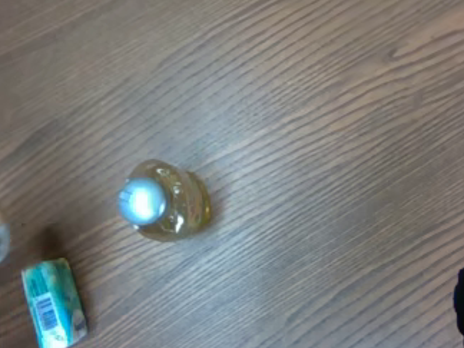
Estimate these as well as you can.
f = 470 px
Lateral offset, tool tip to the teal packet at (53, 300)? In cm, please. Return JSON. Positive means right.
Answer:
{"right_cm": -15.9}
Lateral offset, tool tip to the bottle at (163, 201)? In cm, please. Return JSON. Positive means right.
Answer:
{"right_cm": -5.8}
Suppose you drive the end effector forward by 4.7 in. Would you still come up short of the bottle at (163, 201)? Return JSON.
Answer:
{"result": true}
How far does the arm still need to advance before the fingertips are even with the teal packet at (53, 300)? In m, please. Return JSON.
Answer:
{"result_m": 0.225}
